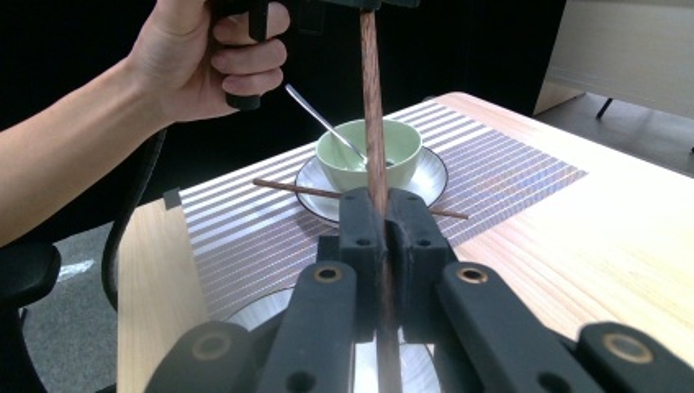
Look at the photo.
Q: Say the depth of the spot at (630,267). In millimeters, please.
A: Roughly 313 mm.
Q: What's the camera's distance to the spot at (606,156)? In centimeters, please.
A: It's about 44.8 cm away.
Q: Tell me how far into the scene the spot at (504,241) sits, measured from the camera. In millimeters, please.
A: 357 mm or so.
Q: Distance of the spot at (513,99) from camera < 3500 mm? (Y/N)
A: Y.
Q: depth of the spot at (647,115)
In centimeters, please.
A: The camera is 174.4 cm from the spot at (647,115).
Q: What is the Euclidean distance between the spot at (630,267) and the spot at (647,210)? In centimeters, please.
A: approx 9.3 cm
